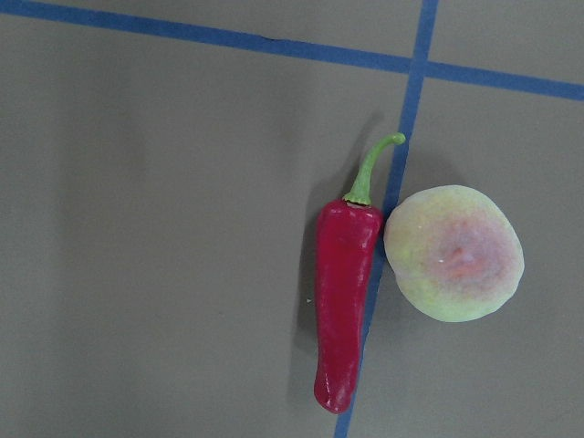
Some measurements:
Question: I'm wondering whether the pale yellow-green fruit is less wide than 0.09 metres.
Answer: yes

